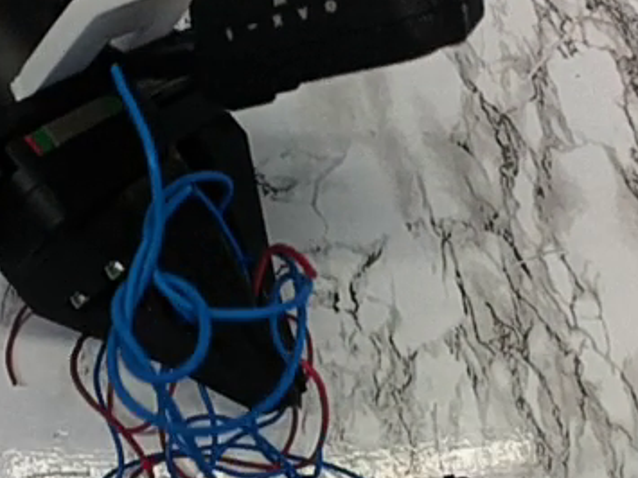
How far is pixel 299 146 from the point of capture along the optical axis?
241 millimetres

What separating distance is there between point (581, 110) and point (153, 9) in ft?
0.698

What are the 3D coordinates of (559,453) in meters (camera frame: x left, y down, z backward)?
(-0.089, 0.078, -0.208)

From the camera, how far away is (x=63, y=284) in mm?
152

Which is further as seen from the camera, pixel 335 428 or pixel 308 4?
pixel 335 428

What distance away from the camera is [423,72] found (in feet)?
0.854

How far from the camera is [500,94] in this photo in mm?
261

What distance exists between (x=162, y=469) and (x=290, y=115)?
14.3cm

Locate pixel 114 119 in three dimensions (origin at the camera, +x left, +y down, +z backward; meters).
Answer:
(0.045, -0.026, -0.130)

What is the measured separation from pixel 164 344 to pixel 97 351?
6.5cm

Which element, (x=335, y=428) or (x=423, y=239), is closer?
(x=335, y=428)

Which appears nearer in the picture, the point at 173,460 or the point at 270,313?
the point at 270,313

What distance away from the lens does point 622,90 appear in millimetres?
270

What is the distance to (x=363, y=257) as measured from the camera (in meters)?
0.228

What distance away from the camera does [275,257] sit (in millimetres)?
218

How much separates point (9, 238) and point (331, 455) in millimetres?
130

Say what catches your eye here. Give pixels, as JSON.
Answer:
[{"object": "cables", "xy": [173, 412]}]

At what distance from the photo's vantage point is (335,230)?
0.230 meters
